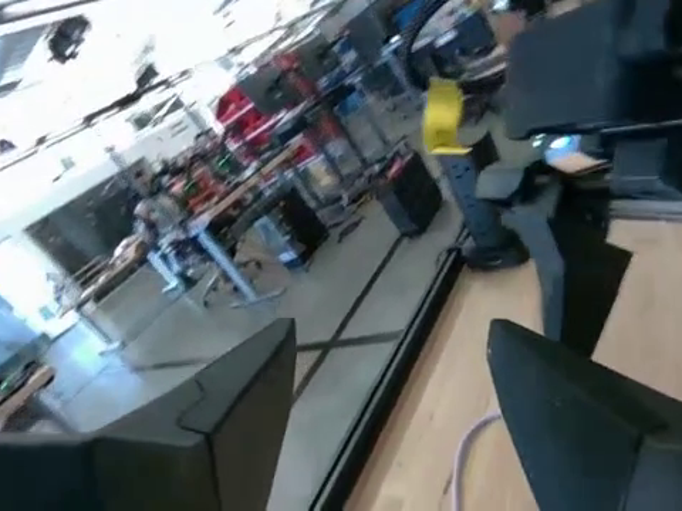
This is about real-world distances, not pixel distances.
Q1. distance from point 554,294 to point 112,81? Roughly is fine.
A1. ~193 in

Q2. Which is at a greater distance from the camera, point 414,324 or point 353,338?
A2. point 353,338

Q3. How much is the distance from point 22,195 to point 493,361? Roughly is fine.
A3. ~196 in

